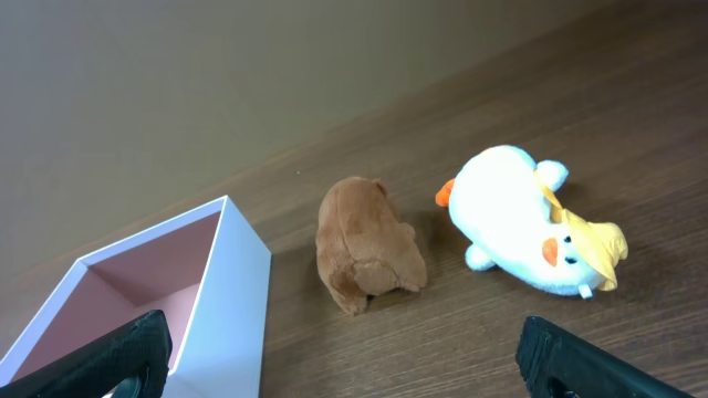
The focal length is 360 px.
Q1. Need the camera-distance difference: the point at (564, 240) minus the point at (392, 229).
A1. approx. -4.4 cm

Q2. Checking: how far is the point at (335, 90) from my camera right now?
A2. approx. 58.8 cm

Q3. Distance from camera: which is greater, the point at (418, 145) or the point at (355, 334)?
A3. the point at (418, 145)

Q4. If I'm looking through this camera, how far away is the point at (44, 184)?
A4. approx. 59.4 cm

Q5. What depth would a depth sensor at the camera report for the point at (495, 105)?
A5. approx. 46.5 cm

